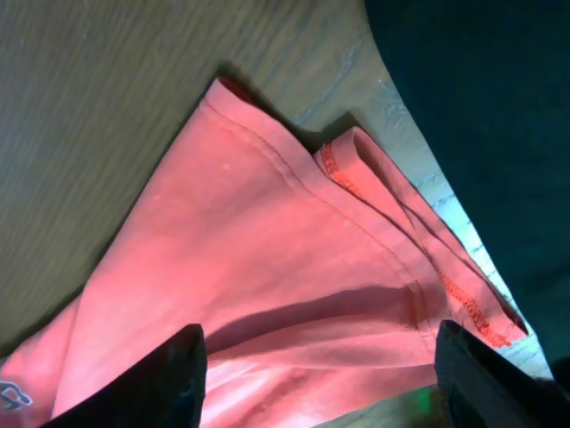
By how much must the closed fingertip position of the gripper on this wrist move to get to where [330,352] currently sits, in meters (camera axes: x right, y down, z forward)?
(0.019, 0.046, 0.129)

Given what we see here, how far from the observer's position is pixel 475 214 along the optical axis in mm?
184

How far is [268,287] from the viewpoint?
9.12 inches

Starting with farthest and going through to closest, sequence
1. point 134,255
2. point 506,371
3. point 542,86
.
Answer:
point 134,255, point 542,86, point 506,371

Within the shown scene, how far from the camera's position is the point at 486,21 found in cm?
14.8

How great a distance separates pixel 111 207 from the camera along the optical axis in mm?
245

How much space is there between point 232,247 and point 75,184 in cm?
10.4

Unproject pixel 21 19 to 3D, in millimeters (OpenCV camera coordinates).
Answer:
(-133, -98, 206)

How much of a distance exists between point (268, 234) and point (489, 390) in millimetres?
165

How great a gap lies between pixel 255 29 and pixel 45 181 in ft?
0.545

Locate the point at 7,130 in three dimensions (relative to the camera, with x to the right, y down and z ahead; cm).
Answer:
(-16.3, -4.9, 24.0)

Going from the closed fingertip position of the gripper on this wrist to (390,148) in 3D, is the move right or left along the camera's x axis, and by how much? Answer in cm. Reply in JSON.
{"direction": "right", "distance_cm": 4.3}

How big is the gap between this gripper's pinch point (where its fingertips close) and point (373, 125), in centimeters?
11.9

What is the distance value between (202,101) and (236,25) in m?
0.040

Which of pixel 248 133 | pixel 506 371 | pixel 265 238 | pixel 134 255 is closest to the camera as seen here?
pixel 506 371

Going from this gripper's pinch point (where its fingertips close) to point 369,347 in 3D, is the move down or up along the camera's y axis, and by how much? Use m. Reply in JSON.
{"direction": "down", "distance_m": 0.042}

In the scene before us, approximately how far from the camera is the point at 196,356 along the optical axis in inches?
3.57

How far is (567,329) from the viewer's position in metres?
0.196

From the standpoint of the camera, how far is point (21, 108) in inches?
9.08

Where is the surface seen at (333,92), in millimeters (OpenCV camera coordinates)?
(23, -57, 178)

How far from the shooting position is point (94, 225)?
25.6cm

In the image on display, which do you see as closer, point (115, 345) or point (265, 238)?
point (265, 238)

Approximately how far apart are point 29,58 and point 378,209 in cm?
20.1

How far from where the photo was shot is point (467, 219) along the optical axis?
0.614 feet

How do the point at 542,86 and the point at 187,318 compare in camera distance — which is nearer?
the point at 542,86

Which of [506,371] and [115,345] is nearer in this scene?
[506,371]

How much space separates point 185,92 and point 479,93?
0.140m
